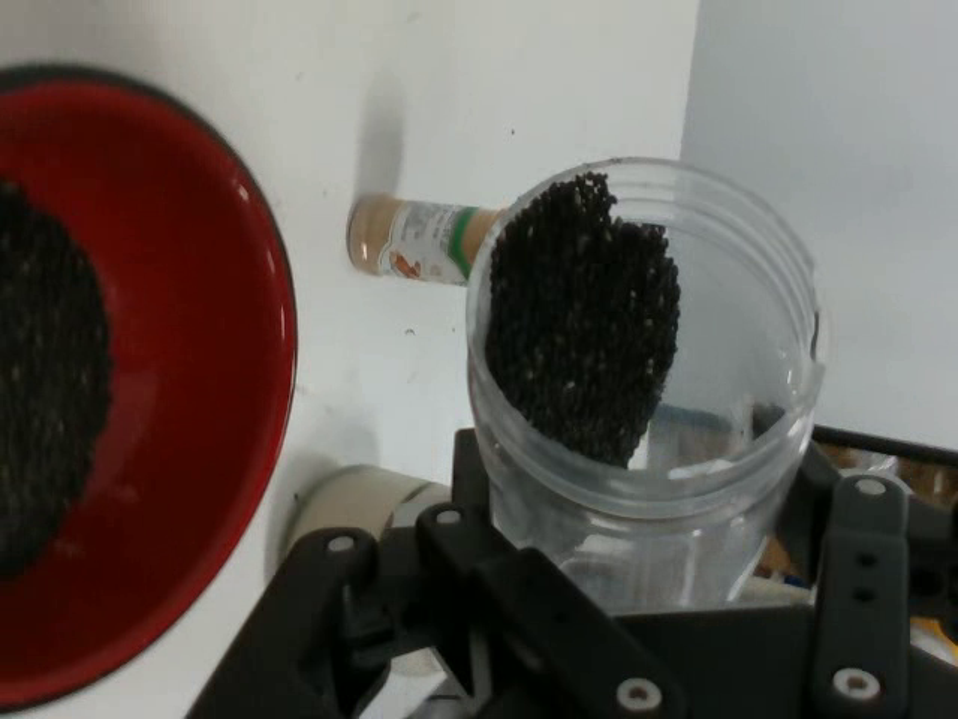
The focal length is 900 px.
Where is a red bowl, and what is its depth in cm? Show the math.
Location: (147, 187)
Edges: (148, 89), (148, 644)
Span in pixels = 644 - 89 = 555 px
Actual span ≈ 14.7 cm
Distance from the camera = focal length × actual span / span in pixels = 900 × 14.7 / 555 = 23.8 cm
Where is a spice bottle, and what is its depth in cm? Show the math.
Location: (400, 238)
Edges: (416, 277), (426, 203)
Span in pixels = √((426 - 416)² + (277 - 203)²) = 75 px
Actual span ≈ 3.2 cm
Distance from the camera = focal length × actual span / span in pixels = 900 × 3.2 / 75 = 38.4 cm
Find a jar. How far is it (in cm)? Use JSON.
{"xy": [666, 532], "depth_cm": 15.4}
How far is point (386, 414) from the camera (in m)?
0.457
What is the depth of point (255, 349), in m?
0.284
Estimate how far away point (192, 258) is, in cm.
27.3
